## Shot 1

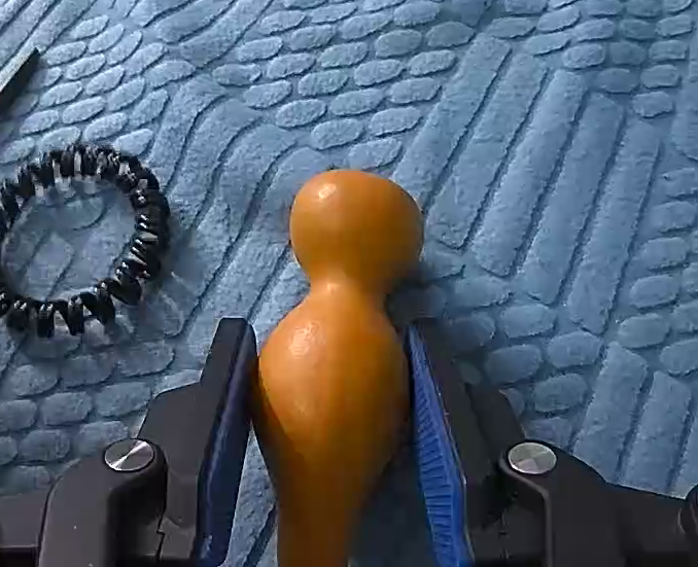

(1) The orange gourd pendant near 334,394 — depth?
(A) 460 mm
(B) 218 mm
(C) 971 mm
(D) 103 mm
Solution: (D) 103 mm
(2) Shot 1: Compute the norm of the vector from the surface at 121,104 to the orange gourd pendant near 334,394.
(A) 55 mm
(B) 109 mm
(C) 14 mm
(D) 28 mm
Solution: (B) 109 mm
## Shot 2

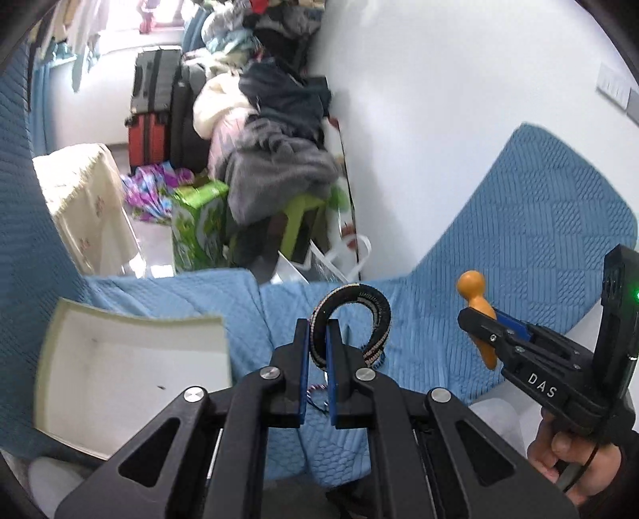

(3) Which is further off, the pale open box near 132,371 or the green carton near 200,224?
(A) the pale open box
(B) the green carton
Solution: (B) the green carton
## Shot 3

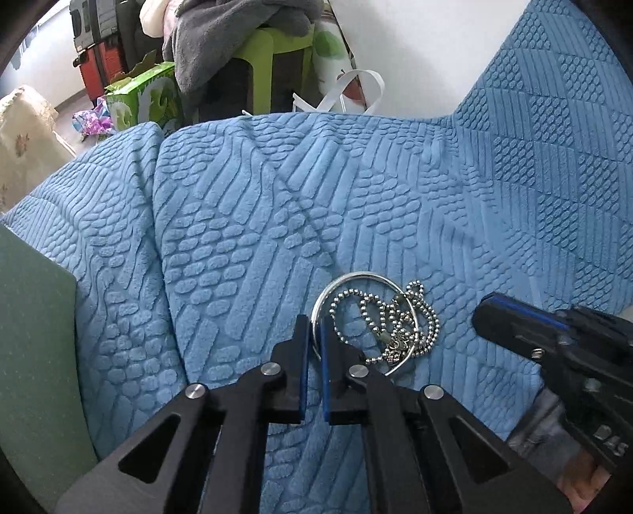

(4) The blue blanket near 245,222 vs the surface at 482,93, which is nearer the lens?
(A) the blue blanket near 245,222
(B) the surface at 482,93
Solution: (A) the blue blanket near 245,222
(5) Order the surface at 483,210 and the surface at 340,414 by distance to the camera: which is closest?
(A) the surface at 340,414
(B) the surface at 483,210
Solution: (A) the surface at 340,414
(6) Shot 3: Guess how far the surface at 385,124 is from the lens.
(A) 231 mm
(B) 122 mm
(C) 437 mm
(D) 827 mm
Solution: (A) 231 mm
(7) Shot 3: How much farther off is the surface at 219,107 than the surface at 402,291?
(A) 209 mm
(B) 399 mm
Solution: (B) 399 mm
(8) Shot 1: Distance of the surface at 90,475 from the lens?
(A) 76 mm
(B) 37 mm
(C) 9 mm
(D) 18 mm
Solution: (A) 76 mm
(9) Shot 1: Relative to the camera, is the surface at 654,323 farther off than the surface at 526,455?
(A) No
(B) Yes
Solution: (B) Yes
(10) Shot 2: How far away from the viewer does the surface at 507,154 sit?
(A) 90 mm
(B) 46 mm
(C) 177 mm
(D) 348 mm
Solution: (D) 348 mm
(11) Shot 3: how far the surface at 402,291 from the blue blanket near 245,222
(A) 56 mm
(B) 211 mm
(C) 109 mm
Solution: (C) 109 mm
